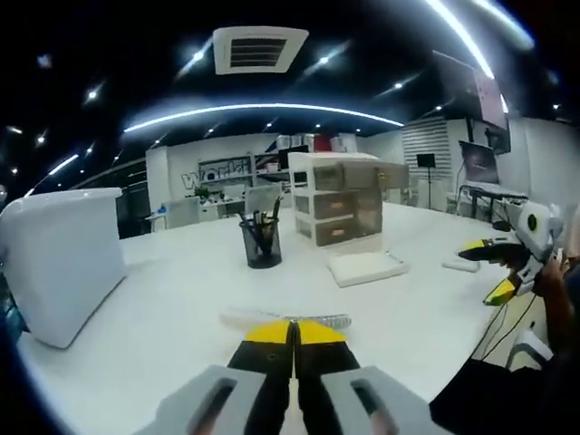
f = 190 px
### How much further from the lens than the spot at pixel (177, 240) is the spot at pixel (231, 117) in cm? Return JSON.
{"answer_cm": 309}

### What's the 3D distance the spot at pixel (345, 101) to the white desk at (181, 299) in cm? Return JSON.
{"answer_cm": 448}

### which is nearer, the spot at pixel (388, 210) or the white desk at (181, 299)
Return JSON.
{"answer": "white desk at (181, 299)"}

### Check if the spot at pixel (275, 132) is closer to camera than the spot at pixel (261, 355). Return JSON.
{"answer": false}

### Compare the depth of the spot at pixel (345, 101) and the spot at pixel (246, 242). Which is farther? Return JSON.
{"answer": "spot at pixel (345, 101)"}

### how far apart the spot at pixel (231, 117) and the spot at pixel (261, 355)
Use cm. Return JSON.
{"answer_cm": 484}

